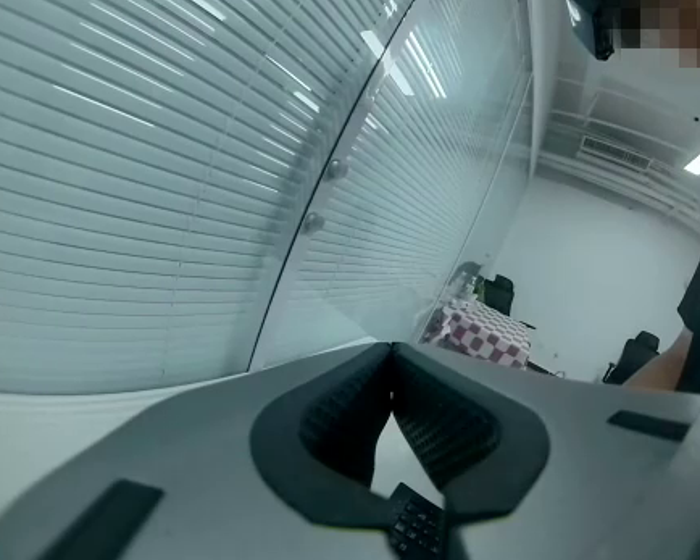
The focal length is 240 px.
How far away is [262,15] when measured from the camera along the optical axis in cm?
18.5

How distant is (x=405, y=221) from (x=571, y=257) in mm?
3717

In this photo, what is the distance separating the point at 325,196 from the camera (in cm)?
40.5

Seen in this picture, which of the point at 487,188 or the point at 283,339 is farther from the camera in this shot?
the point at 487,188

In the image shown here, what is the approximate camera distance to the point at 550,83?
1.423 meters

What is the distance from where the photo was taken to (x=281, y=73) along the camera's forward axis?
9.83 inches

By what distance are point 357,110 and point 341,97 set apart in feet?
0.128

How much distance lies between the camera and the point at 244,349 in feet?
1.525

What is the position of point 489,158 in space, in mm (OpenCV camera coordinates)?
(739, -630, 1049)

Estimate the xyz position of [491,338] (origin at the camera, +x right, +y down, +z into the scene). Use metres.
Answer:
(0.958, 0.442, 1.537)

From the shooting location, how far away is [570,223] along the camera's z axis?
2.695 metres

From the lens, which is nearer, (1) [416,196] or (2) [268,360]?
(2) [268,360]

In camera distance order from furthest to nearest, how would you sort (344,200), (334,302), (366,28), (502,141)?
(502,141) → (334,302) → (344,200) → (366,28)

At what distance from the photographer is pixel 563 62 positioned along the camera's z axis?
132.0 cm

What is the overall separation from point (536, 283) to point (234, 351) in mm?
3990

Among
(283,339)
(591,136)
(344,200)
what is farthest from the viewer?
(591,136)

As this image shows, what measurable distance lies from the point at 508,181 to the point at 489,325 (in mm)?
1220

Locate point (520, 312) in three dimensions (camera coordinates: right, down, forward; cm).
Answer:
(257.2, 60.5, 324.6)

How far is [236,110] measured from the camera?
0.247 metres

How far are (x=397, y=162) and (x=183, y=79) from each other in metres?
0.473

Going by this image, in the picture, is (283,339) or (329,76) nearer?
(329,76)

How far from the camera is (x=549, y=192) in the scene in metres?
2.803

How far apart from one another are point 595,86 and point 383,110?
3300mm
